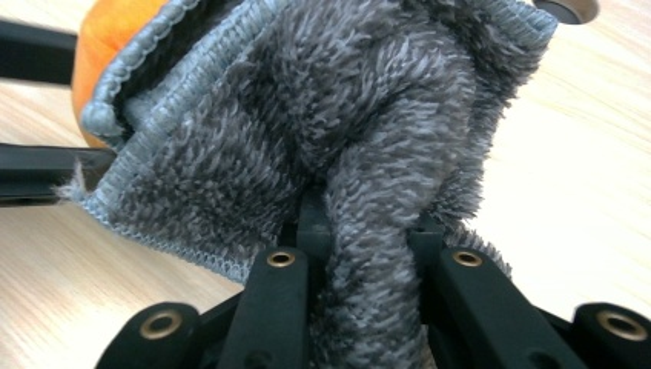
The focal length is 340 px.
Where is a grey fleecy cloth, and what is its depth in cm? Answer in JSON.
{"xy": [344, 94], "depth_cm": 7.7}
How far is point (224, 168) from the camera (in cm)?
8.4
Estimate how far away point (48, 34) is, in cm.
13.2
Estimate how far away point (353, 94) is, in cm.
7.7
